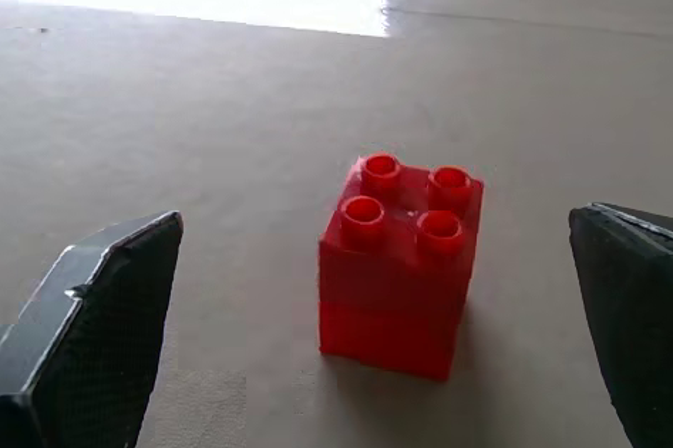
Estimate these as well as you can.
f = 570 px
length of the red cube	4.8 cm
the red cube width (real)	3.2 cm
